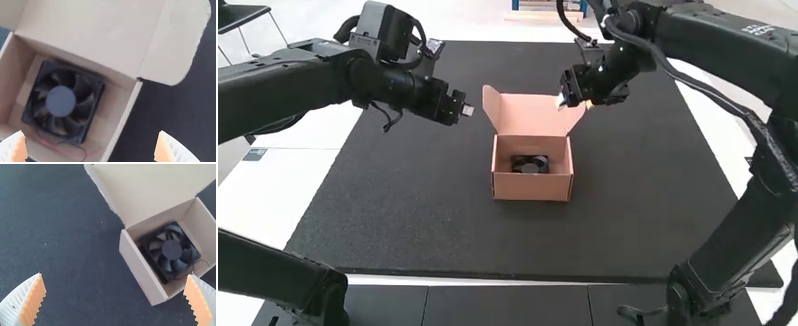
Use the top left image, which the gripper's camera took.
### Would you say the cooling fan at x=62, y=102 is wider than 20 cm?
no

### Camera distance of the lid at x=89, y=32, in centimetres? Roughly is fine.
It's roughly 24 cm from the lens.

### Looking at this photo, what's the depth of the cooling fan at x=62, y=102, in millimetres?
The depth is 302 mm.

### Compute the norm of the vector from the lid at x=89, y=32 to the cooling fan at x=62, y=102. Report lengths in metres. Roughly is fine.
About 0.11 m apart.

